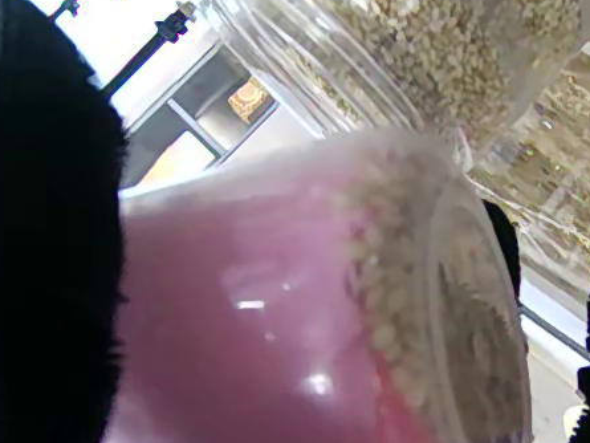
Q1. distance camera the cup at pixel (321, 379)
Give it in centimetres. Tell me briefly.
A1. Depth: 8 centimetres.

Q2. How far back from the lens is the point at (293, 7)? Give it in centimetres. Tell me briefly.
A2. I'd estimate 15 centimetres.

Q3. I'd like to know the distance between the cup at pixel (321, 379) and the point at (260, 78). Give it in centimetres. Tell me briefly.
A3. Close to 14 centimetres.

